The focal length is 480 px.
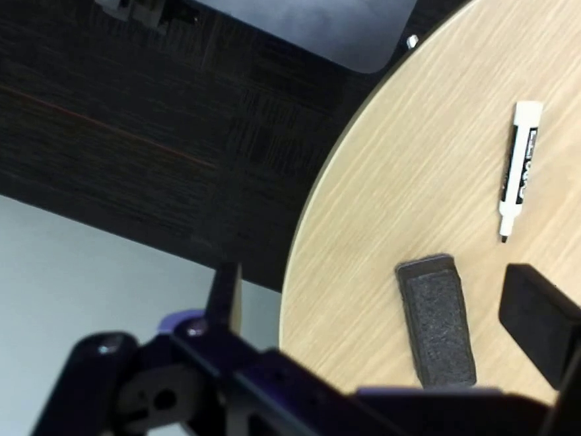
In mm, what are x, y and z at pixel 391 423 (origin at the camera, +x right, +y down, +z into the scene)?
(17, 34, 79)

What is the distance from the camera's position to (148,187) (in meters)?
1.17

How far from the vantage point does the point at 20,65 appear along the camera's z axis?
1.08m

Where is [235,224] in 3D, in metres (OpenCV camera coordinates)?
(-0.138, 0.016, 1.201)

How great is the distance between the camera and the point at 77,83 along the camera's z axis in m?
1.10

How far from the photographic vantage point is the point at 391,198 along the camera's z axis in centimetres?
42.1

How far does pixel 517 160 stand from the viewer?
1.291ft

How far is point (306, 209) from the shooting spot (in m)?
0.43

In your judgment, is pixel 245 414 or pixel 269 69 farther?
pixel 269 69

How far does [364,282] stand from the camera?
1.464 feet

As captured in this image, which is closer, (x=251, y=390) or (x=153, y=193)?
(x=251, y=390)

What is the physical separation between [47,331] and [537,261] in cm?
68.2

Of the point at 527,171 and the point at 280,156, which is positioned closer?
the point at 527,171

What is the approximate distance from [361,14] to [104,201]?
0.97m

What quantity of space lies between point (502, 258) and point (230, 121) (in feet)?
2.64

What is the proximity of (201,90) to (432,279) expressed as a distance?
2.741 ft

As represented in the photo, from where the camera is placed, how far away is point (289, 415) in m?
0.08
